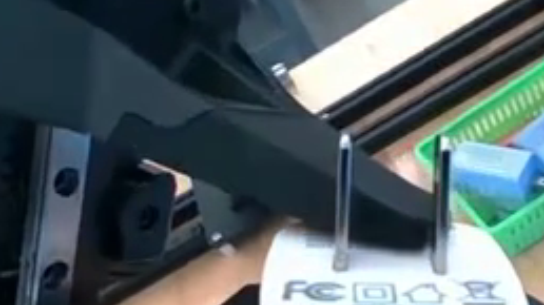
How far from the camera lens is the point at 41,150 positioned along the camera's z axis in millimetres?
140

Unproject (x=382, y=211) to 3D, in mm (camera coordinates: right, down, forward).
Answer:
(15, 8, 90)

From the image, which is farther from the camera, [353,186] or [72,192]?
[72,192]

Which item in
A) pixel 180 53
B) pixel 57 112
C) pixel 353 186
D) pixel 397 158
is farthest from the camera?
pixel 397 158

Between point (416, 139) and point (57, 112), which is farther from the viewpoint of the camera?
point (416, 139)

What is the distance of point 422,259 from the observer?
0.286ft

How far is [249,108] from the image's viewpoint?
109 millimetres

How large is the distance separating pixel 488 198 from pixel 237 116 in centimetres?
41.2

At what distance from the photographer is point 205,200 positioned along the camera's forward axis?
2.186 ft

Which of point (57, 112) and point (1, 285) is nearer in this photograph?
point (57, 112)

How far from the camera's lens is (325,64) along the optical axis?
0.768 meters

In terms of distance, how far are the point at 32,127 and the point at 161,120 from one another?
47 millimetres

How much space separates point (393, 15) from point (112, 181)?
65.8cm

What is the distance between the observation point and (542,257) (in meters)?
0.487

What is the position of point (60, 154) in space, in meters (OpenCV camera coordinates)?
(-0.042, 0.001, 0.141)

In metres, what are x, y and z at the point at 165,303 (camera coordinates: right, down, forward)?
(-0.099, 0.142, 0.638)

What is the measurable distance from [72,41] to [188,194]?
1.934 ft

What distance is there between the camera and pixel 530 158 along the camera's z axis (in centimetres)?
46.1

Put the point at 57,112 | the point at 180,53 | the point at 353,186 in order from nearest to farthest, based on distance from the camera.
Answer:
the point at 353,186 → the point at 57,112 → the point at 180,53

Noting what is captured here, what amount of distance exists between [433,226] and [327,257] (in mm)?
15

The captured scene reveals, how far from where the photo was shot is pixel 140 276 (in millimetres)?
659

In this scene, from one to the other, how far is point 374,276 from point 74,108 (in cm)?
5.8

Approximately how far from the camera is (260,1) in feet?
7.215
